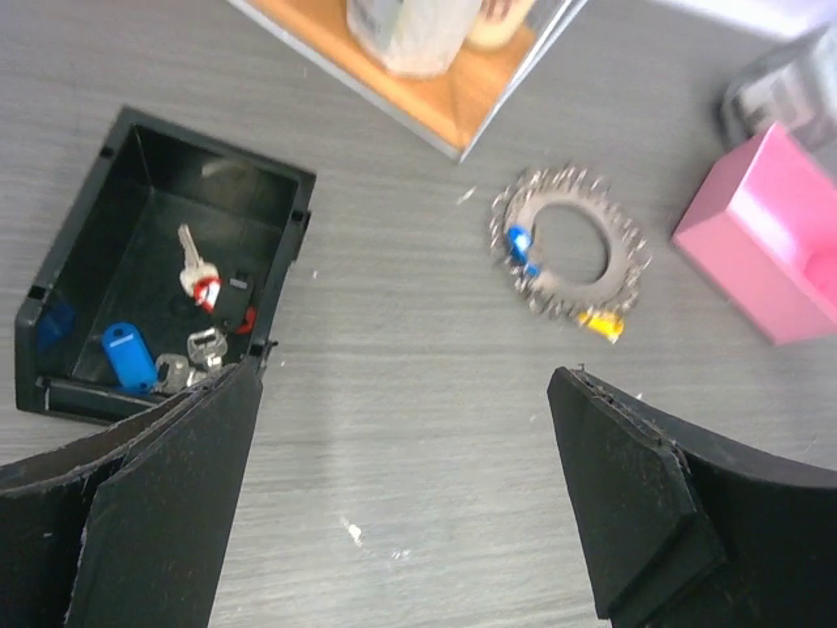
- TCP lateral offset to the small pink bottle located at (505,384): Not found
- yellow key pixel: (600,322)
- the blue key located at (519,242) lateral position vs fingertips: 9.4 cm to the right
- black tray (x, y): (209,147)
